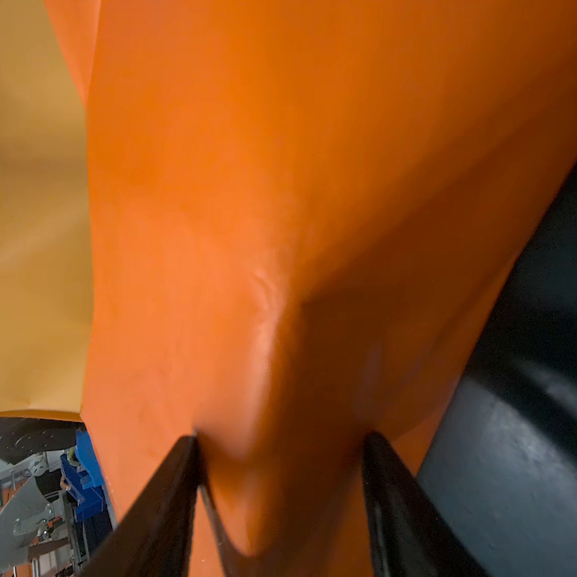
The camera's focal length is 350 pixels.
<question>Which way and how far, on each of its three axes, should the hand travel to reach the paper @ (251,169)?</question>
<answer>left: 0.1 inches, then up: 2.9 inches, then back: 0.2 inches</answer>
